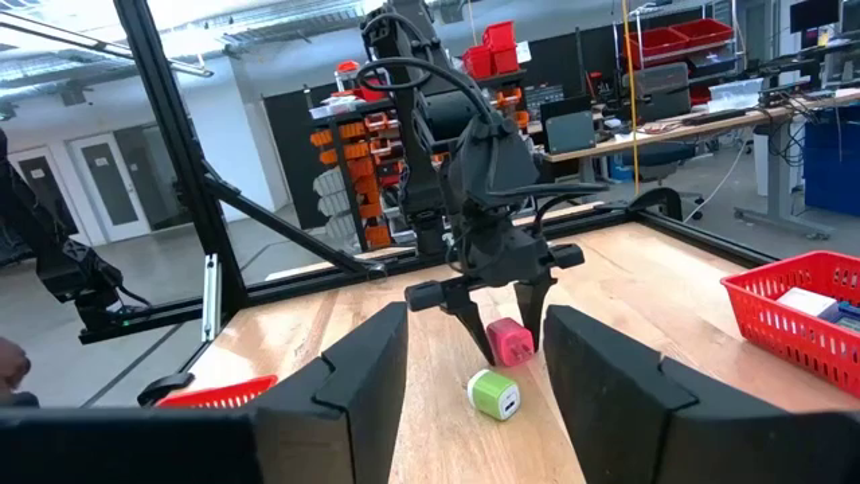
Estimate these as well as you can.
**Question:** Is the pink charger at <512, 344> more than 1 in in width? Reply YES or NO.
**Answer:** YES

**Question:** In this gripper camera view, is the green charger at <491, 390> narrow enough to fit between fingers that open to 0.8 in? Reply YES or NO.
**Answer:** NO

